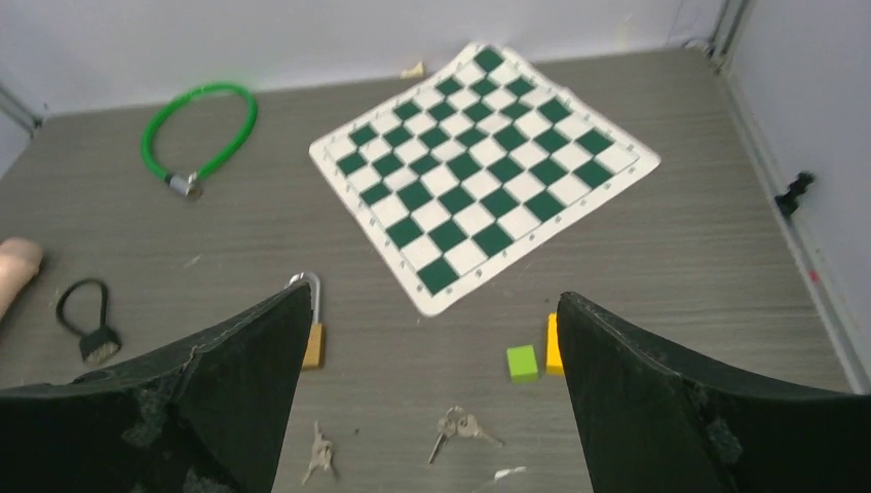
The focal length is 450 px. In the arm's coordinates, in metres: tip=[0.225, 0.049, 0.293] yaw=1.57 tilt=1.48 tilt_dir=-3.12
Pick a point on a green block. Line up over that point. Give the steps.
Green block: pixel (521, 354)
Spot straight below the gripper: (495, 451)
Error right in the image ≈ 0.030 m
Error up in the image ≈ 0.076 m
Image right, in the arm's axes = (cos(yaw), sin(yaw)) = (cos(1.57), sin(1.57)) = (0.001, 1.000)
Image up, in the arm's axes = (-sin(yaw), cos(yaw)) = (-1.000, 0.001)
Move = error right × image right + error up × image up = 0.030 × (0.001, 1.000) + 0.076 × (-1.000, 0.001) = (-0.076, 0.030) m
Target = tip + move = (0.225, 0.049) + (-0.076, 0.030) = (0.149, 0.079) m
Distance to move = √((-0.076)² + 0.030²) = 0.082 m
Lined up before moving (within 0.02 m)? 0.082 ≥ 0.02, so no
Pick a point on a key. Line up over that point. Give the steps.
Key: pixel (446, 426)
Spot straight below the gripper: (495, 451)
Error right in the image ≈ -0.043 m
Error up in the image ≈ 0.022 m
Image right, in the arm's axes = (cos(yaw), sin(yaw)) = (cos(1.57), sin(1.57)) = (0.001, 1.000)
Image up, in the arm's axes = (-sin(yaw), cos(yaw)) = (-1.000, 0.001)
Move = error right × image right + error up × image up = -0.043 × (0.001, 1.000) + 0.022 × (-1.000, 0.001) = (-0.022, -0.043) m
Target = tip + move = (0.225, 0.049) + (-0.022, -0.043) = (0.203, 0.006) m
Distance to move = √((-0.022)² + (-0.043)²) = 0.048 m
Lined up before moving (within 0.02 m)? 0.048 ≥ 0.02, so no
